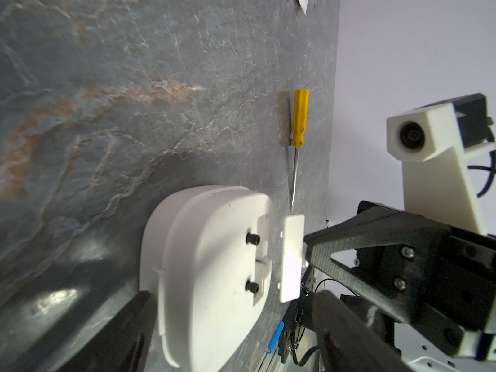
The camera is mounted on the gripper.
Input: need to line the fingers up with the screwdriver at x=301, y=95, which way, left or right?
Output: right
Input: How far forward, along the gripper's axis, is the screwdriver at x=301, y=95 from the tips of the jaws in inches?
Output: 8.5
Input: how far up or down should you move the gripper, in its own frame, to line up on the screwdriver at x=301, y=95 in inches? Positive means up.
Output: 2.5
